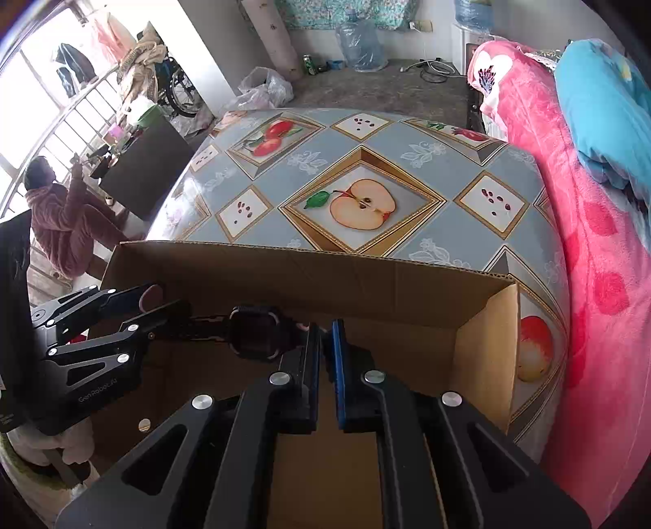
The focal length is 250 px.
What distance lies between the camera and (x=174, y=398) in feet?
0.707

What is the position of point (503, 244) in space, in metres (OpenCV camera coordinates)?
(0.172, -0.023, 0.193)

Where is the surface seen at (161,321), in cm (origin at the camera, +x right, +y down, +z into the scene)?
(-10.1, 3.3, 13.1)

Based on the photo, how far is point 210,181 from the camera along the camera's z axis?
14.12 inches

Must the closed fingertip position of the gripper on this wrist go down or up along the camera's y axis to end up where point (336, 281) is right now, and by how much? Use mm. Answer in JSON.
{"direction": "up", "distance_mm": 30}

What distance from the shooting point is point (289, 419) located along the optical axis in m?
0.067

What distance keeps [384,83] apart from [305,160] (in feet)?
4.521

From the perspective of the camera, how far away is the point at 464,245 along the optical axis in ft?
0.675

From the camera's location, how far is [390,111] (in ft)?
3.434

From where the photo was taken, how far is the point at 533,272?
0.566 feet

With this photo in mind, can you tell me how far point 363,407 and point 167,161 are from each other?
1.614 meters

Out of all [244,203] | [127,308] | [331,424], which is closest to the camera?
[127,308]

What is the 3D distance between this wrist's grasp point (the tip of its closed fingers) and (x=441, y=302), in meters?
0.069

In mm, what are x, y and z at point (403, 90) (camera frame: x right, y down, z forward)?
(462, -1027, 1115)

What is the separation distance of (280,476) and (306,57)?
2104 millimetres

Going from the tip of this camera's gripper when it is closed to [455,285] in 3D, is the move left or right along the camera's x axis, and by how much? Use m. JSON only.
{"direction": "right", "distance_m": 0.061}

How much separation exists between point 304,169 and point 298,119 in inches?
5.30

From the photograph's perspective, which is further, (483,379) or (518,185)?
(518,185)

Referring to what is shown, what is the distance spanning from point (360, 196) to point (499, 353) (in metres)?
0.212

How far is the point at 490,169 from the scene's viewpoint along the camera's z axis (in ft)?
0.747

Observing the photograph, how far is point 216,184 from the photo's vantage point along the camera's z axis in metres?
0.351

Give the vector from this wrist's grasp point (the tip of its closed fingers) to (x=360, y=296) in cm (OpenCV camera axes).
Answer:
(2.2, -2.0, 2.3)

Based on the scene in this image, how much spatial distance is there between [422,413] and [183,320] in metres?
0.154

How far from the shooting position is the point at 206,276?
0.186m

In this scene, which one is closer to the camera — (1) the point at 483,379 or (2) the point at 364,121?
(1) the point at 483,379

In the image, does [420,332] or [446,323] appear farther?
[420,332]

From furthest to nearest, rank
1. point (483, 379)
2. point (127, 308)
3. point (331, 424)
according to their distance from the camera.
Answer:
1. point (331, 424)
2. point (127, 308)
3. point (483, 379)
